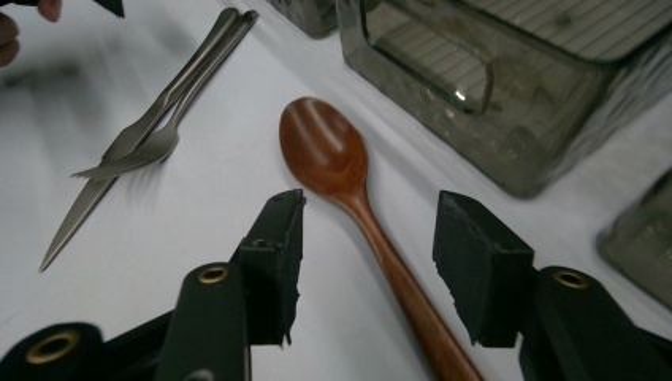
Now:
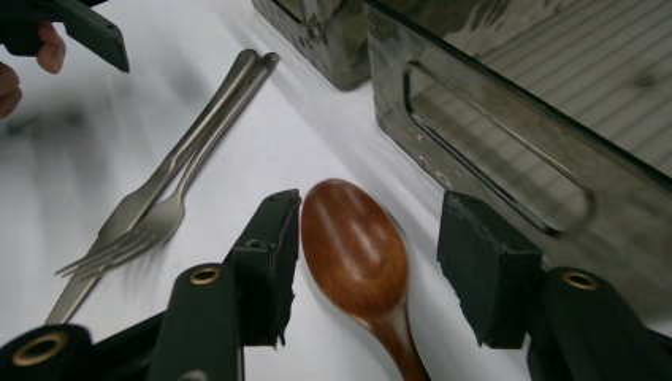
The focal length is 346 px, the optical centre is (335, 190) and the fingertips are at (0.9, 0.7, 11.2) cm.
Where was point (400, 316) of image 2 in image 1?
[360, 192]
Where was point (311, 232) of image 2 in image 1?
[288, 140]
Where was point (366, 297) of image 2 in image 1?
[334, 184]
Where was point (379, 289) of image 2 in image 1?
[344, 177]
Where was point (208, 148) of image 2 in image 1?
[197, 87]
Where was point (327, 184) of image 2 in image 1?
[301, 102]
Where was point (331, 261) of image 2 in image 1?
[306, 161]
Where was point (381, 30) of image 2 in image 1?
out of view
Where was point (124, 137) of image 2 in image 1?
[118, 83]
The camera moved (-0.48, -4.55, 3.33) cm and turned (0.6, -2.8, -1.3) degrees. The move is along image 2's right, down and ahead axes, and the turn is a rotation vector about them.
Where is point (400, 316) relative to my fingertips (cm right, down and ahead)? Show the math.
Match in image 1: (360, 192)
Lens distortion: small
With the camera's turn undone = (360, 192) rotated by (-0.6, 2.8, 1.3) degrees = (377, 196)
Parallax in y = 196 − 316 = -120 px
Pixels from centre = 196 − 190 = 6 px
Depth = (focal length × move down − pixels from centre × move ahead) ÷ parallax = (346 × (-4.55) − 6 × 3.33) ÷ (-120) = (-1574.3 − 19.98) ÷ (-120) = -1594.28 ÷ (-120) = 13.3 cm
Right of the camera = (x − centre x) × depth ÷ focal length = (400 − 335) × 13.3 ÷ 346 = 2.5 cm
Down from the camera = (y − centre y) × depth ÷ focal length = (316 − 190) × 13.3 ÷ 346 = 4.8 cm
Offset = (right, down, depth) − fingertips = (2.5, 4.8, 13.3) − (0.9, 0.7, 11.2) = (1.6, 4.1, 2.1) cm
If I closed now, would that point be between the fingertips? no
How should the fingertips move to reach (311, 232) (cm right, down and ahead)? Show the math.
Match in image 1: (288, 140)
Lens distortion: small
With the camera's turn undone = (288, 140) rotated by (-0.6, 2.8, 1.3) degrees = (306, 143)
Parallax in y = 143 − 232 = -89 px
Pixels from centre = 143 − 190 = -47 px
Depth = (focal length × move down − pixels from centre × move ahead) ÷ parallax = (346 × (-4.55) − (-47) × 3.33) ÷ (-89) = (-1574.3 − (-156.51)) ÷ (-89) = -1417.79 ÷ (-89) = 15.9 cm
Right of the camera = (x − centre x) × depth ÷ focal length = (311 − 335) × 15.9 ÷ 346 = -1.1 cm
Down from the camera = (y − centre y) × depth ÷ focal length = (232 − 190) × 15.9 ÷ 346 = 1.9 cm
Offset = (right, down, depth) − fingertips = (-1.1, 1.9, 15.9) − (0.9, 0.7, 11.2) = (-2.0, 1.2, 4.7) cm
If I closed now, would that point be between the fingertips? no
